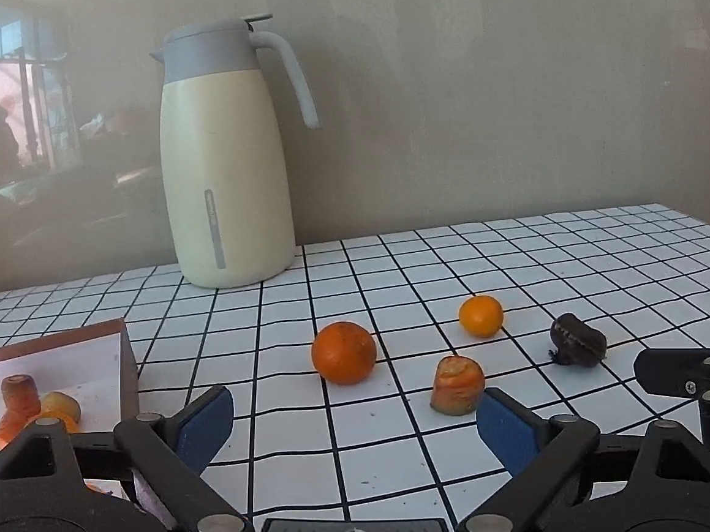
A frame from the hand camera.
Measured from the camera, what are the coordinates of the carrot stub along x right, y down, z forward? Please use cm. (5.6, 5.6, 24.7)
Give the thermos jug's coordinates in the camera frame, in cm, with axes x right, y down, z forward. (-12.0, -12.0, 40.4)
